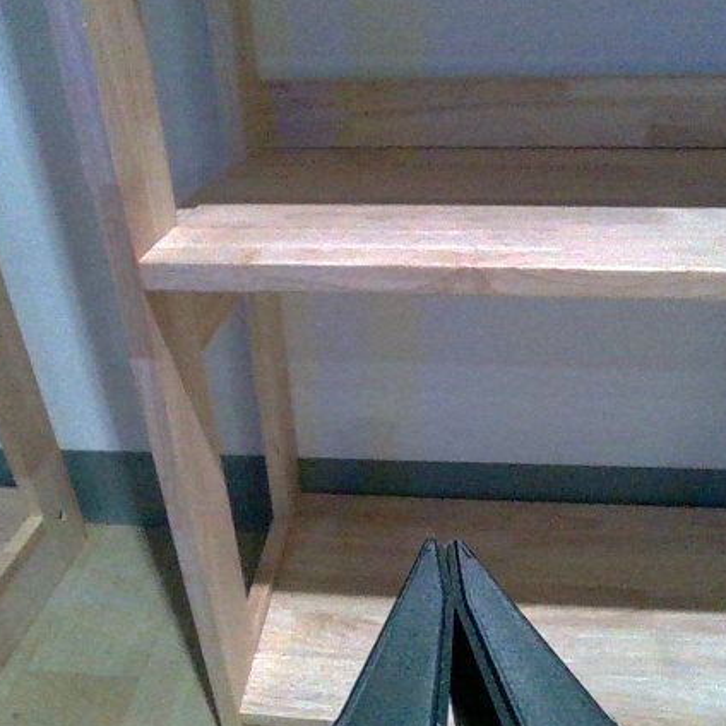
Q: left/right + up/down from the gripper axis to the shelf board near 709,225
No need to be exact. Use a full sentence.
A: The alignment correction needed for the shelf board near 709,225 in the gripper's frame is 18 cm to the right and 3 cm down.
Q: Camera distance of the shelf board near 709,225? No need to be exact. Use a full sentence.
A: The distance from the camera to the shelf board near 709,225 comes out to 40 cm.
